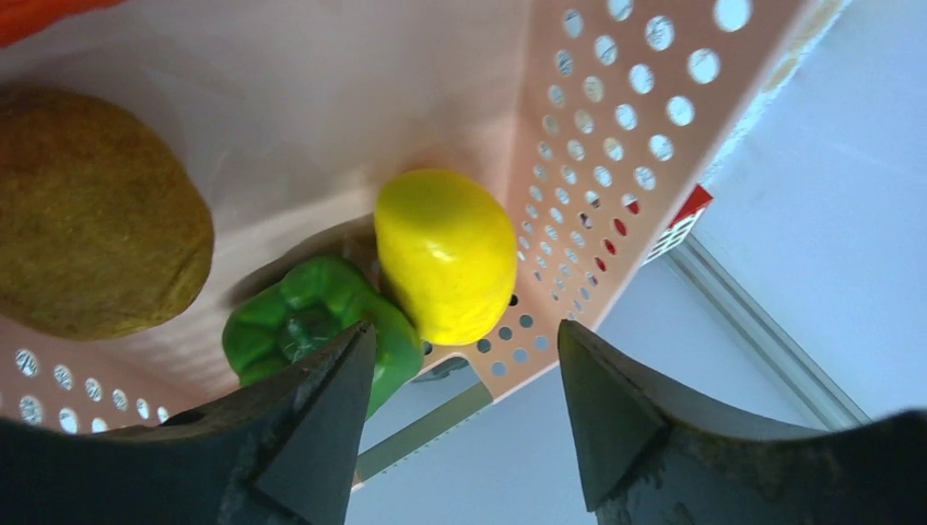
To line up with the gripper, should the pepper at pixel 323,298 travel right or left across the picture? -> right
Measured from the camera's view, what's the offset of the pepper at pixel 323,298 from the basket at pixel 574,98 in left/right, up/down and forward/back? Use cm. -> 9.7 to the left, then 7.3 down, then 2.2 forward
